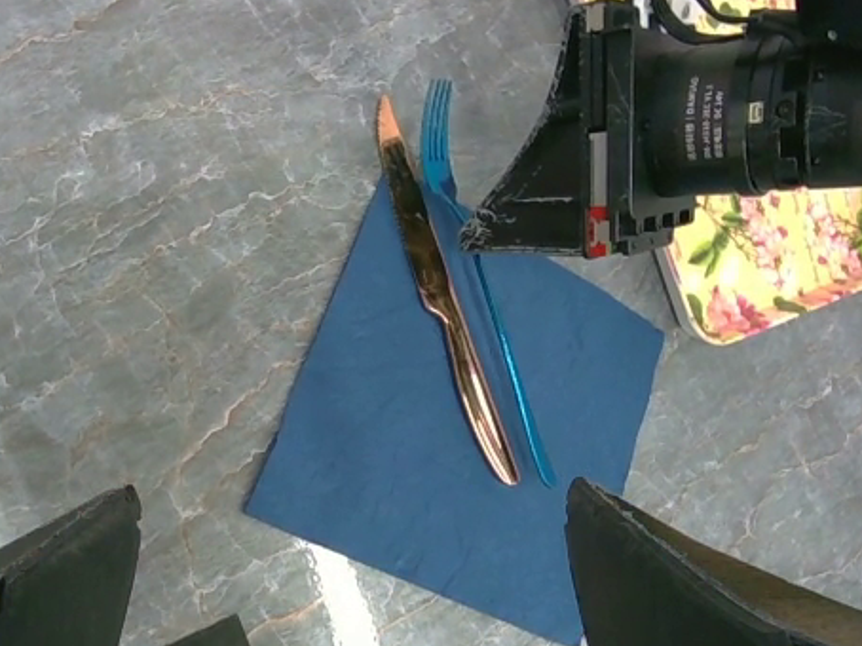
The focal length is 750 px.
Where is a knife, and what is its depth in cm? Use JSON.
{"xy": [430, 266], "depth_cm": 39.3}
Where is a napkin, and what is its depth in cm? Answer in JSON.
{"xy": [374, 474], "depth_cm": 37.1}
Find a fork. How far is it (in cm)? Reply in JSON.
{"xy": [433, 133], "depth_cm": 40.7}
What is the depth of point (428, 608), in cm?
37.5
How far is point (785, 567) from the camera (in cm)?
47.3
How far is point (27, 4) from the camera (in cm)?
33.3
